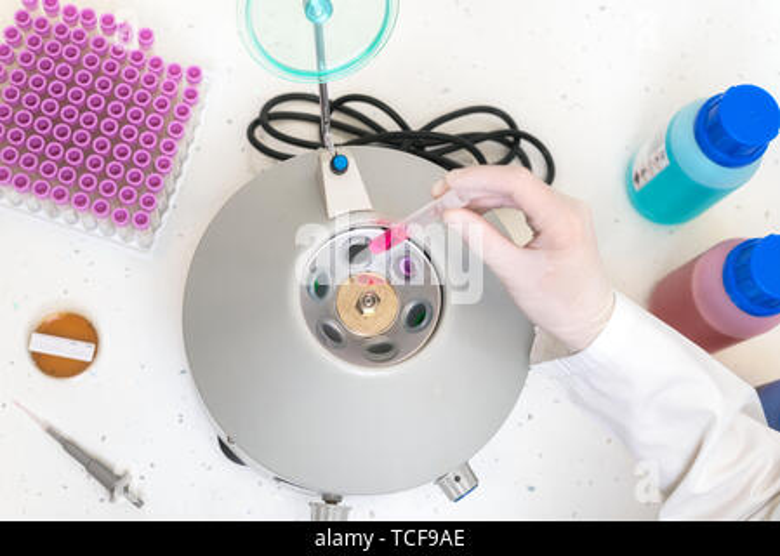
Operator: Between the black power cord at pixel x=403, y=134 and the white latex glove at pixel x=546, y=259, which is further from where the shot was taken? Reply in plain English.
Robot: Comparing the black power cord at pixel x=403, y=134 and the white latex glove at pixel x=546, y=259, the more distant object is the black power cord.
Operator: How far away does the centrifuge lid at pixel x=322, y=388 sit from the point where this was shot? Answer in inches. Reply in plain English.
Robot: From the viewpoint of this photo, the centrifuge lid at pixel x=322, y=388 is 24.3 inches away.
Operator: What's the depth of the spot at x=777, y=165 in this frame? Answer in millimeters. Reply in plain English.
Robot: The spot at x=777, y=165 is at a depth of 802 millimeters.
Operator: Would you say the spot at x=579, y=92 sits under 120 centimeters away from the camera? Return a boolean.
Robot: true
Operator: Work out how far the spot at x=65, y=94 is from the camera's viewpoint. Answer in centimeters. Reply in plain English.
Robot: From where the picture was taken, the spot at x=65, y=94 is about 73.0 centimeters away.
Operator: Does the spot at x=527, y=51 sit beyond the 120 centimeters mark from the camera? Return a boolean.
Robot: false
